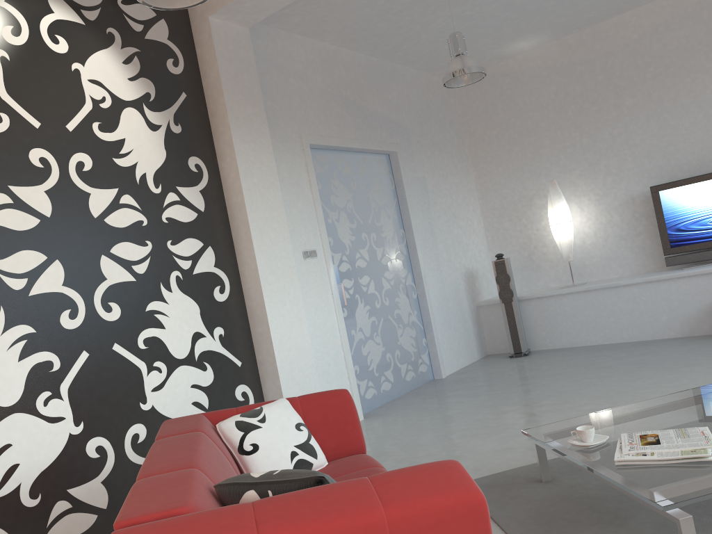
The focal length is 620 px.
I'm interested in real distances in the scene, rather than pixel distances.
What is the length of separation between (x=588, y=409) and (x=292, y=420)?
2428mm

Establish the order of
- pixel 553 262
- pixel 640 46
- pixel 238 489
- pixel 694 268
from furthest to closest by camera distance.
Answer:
pixel 553 262
pixel 640 46
pixel 694 268
pixel 238 489

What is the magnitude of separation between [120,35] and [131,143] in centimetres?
75

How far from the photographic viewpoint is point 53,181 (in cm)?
357

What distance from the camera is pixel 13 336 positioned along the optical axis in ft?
10.7

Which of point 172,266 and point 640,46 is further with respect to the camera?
point 640,46

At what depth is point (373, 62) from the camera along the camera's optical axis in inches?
258

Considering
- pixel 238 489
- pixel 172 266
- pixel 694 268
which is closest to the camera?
pixel 238 489

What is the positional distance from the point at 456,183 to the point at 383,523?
21.1ft

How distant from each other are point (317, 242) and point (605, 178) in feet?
12.2

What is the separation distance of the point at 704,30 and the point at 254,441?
629cm

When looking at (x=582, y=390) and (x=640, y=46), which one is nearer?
(x=582, y=390)

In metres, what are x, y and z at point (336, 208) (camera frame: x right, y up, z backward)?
(-0.19, 0.54, -5.77)

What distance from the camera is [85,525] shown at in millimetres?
3384

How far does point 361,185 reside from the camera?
615 centimetres

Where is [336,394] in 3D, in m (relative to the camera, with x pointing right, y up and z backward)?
(-0.10, -0.64, -3.10)

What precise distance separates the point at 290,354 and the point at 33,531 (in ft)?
6.42

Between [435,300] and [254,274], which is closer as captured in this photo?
[254,274]

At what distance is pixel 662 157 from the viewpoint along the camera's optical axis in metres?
6.69

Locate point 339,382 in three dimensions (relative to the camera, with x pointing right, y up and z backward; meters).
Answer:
(-0.14, -0.99, -5.25)

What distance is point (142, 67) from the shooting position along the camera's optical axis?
13.8 feet

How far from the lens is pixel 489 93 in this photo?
306 inches

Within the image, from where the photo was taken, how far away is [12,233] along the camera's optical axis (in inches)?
132
